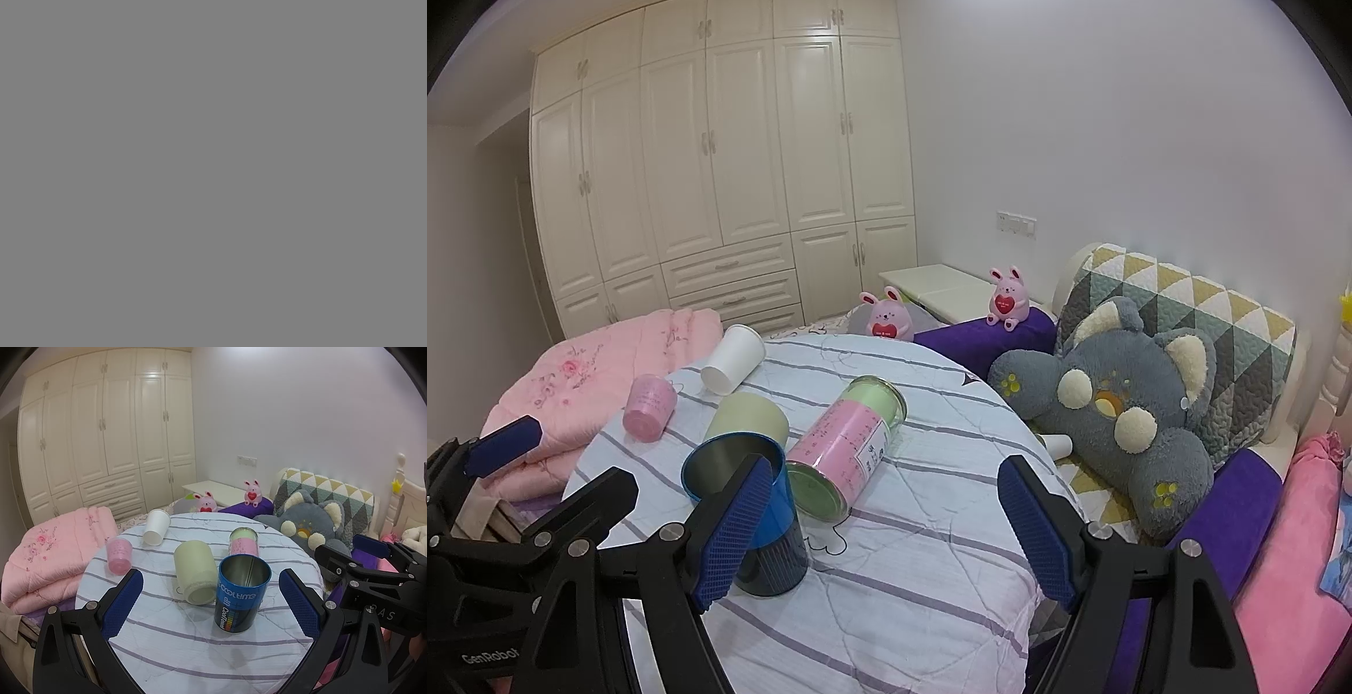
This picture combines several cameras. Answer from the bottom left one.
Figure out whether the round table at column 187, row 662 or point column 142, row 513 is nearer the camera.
The round table at column 187, row 662
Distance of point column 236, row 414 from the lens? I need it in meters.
Approx. 1.322 meters
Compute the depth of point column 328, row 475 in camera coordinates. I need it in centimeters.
Approx. 86.0 centimeters
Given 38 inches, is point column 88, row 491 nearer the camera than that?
No
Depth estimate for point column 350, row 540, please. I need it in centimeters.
Approx. 63.2 centimeters
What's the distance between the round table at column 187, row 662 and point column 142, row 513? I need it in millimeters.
Approx. 2036 millimeters
